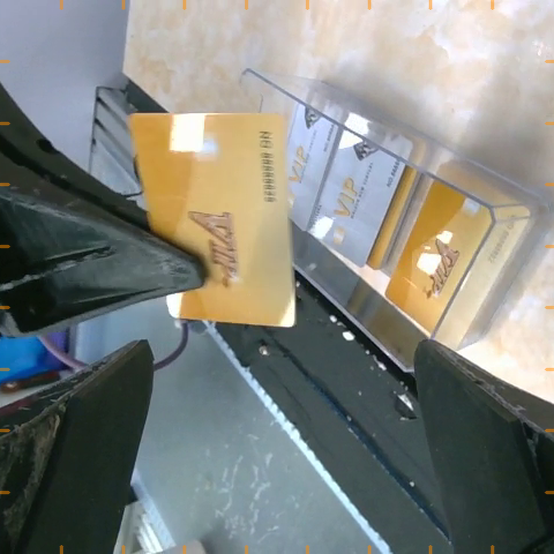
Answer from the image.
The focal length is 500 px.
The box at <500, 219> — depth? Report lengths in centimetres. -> ~23.9 cm
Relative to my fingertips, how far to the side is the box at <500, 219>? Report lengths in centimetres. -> 10.2 cm to the right
